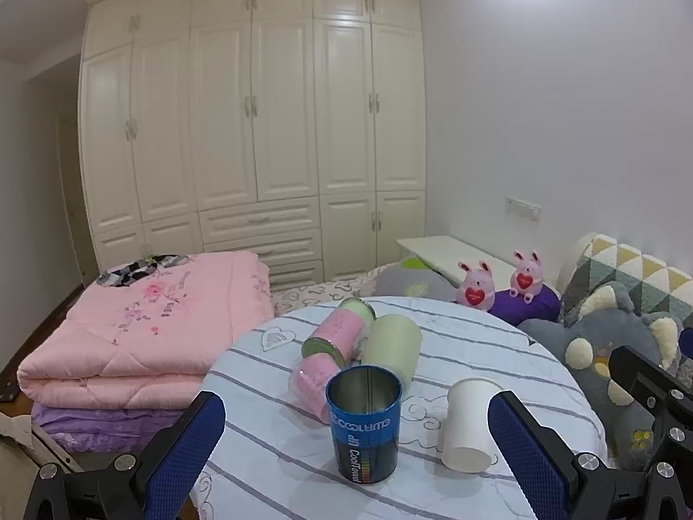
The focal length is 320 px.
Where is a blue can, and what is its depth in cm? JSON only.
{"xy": [365, 394], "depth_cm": 29.8}
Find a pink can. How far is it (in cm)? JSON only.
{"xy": [310, 376], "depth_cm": 36.5}
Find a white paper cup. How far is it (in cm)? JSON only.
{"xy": [469, 450], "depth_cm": 26.6}
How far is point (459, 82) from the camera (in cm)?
151.5
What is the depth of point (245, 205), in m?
1.87
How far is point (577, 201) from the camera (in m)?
1.03
